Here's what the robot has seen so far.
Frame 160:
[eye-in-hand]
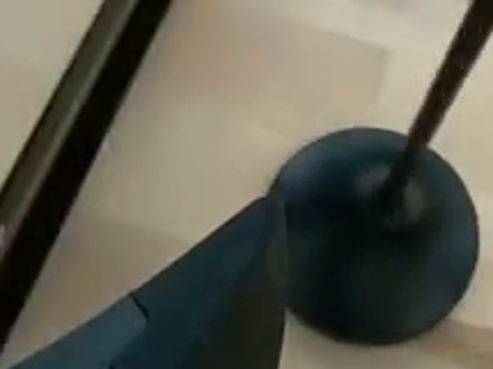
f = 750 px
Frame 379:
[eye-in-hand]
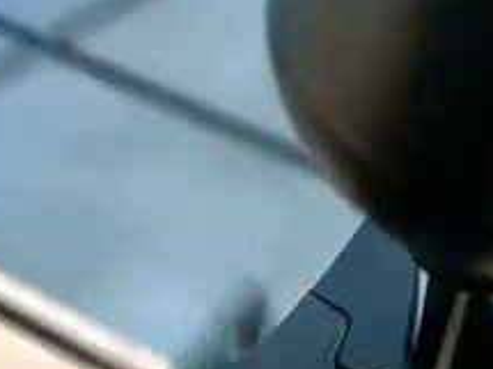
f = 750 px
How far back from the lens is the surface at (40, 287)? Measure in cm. 159.7
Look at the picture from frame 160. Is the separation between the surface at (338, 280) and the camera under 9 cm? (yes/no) No
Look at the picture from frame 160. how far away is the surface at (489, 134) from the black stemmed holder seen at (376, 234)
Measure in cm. 6.0
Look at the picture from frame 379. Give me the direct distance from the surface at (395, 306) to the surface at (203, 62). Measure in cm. 214.1
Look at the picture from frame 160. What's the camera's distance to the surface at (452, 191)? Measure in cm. 23.4
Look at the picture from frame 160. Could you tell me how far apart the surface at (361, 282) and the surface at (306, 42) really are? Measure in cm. 8.9
